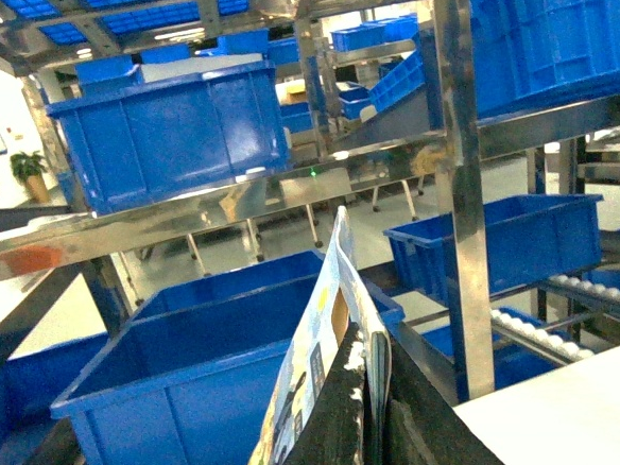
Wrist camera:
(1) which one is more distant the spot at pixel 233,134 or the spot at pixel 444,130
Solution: I'd go with the spot at pixel 233,134.
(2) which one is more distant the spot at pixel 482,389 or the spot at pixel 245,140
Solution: I'd go with the spot at pixel 245,140.
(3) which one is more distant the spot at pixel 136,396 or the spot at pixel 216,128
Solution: I'd go with the spot at pixel 216,128.
